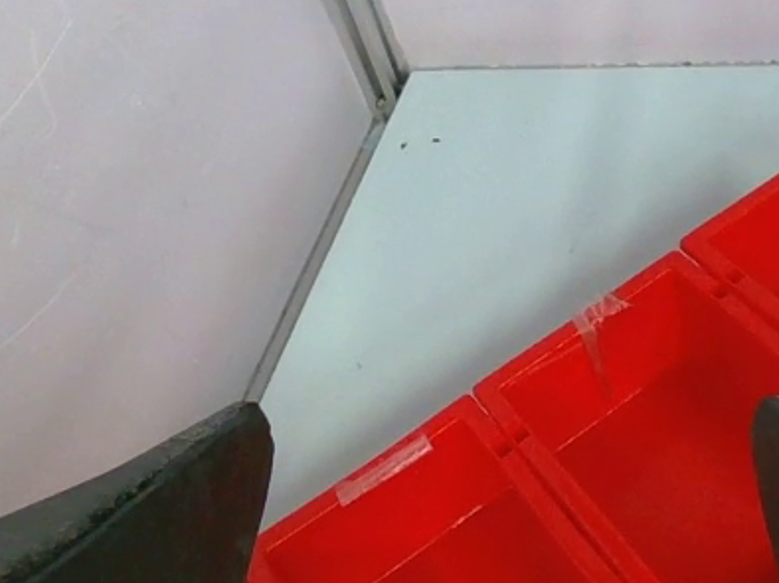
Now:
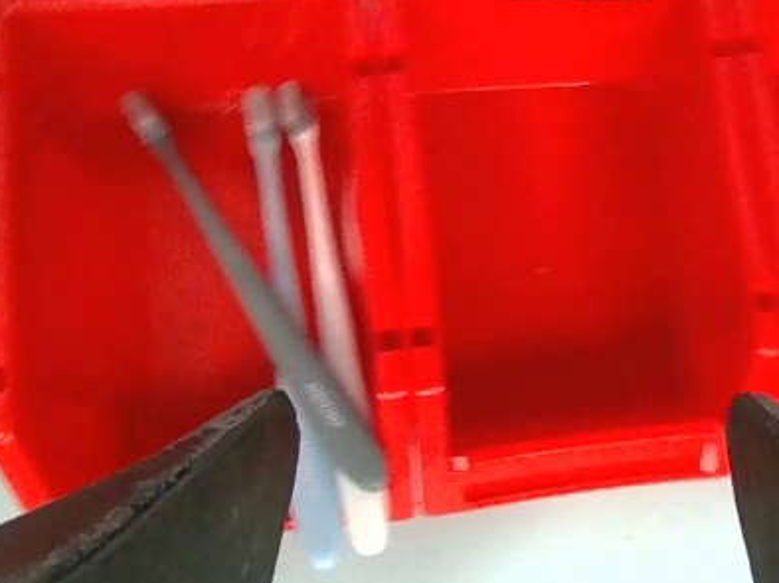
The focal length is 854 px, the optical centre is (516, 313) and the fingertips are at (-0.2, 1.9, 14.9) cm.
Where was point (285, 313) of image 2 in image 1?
out of view
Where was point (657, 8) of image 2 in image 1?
[450, 449]
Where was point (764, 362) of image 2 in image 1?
out of view
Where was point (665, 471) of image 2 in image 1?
out of view
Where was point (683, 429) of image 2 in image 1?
out of view
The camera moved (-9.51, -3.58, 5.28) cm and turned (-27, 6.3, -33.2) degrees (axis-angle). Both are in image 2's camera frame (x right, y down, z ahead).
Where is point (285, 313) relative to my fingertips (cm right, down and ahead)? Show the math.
Same point in image 1: out of view, so can't triangulate
Depth ≈ 28.9 cm
Right of the camera = (x − centre x) × depth / focal length = (285 − 516) × 28.9 / 854 = -7.8 cm
Down from the camera = (y − centre y) × depth / focal length = (313 − 313) × 28.9 / 854 = 0.0 cm
From the fingertips = (right, down, depth) − fingertips = (-7.8, 0.0, 28.9) − (-0.2, 1.9, 14.9) = (-7.6, -1.9, 14.0) cm
Would closing now pinch that exact spot? no
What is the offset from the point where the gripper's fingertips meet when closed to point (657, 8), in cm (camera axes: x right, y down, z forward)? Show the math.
Same point in image 1: (450, 449)
Lens distortion: small
With the camera's turn undone = (450, 449) rotated by (27, -6.3, 33.2) degrees = (405, -34)
Parallax in x = 405 − 657 = -252 px
Pixels from centre = 405 − 516 = -111 px
Depth = (focal length × move right − pixels from centre × move ahead) / parallax = (854 × (-9.51) − (-111) × 5.28) / (-252) = (-8121.54 − (-586.08)) / (-252) = -7535.46 / (-252) = 29.9 cm
Right of the camera = (x − centre x) × depth / focal length = (657 − 516) × 29.9 / 854 = 4.9 cm
Down from the camera = (y − centre y) × depth / focal length = (8 − 313) × 29.9 / 854 = -10.7 cm
From the fingertips = (right, down, depth) − fingertips = (4.9, -10.7, 29.9) − (-0.2, 1.9, 14.9) = (5.1, -12.6, 15.0) cm
Would closing now pinch that exact spot? no
